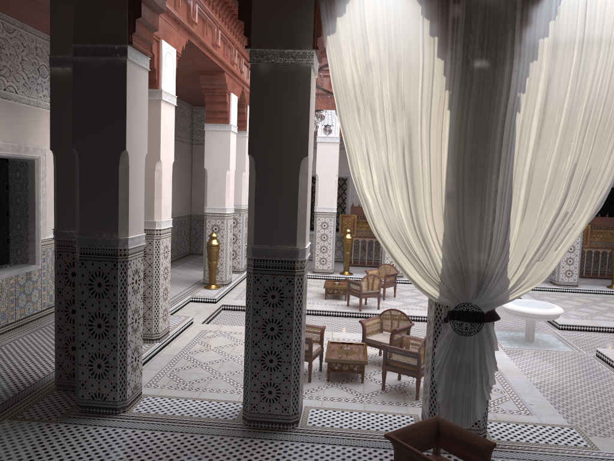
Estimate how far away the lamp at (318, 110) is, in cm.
345.4
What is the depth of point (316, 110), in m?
4.019
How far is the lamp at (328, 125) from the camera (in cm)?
435.8
